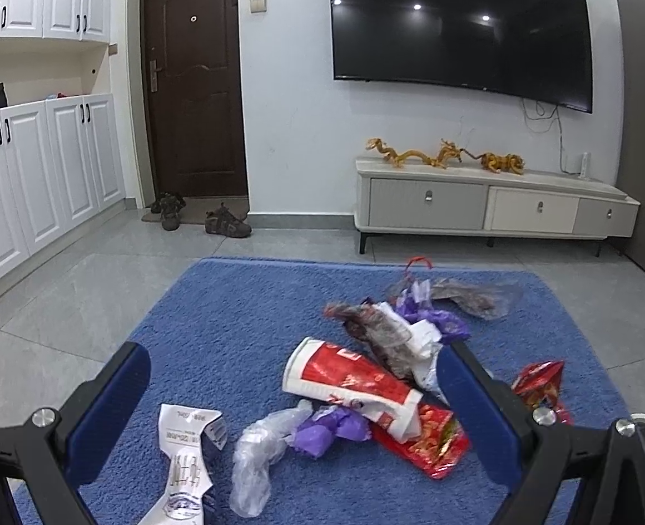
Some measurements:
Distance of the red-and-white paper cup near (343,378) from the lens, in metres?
0.280 m.
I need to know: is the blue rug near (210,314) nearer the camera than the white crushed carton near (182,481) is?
No.
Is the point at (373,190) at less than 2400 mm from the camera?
Yes.
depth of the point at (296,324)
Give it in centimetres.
41.1 cm.
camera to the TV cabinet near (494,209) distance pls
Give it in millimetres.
1533 mm.
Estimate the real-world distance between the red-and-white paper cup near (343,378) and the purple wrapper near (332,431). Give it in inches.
1.9 in.
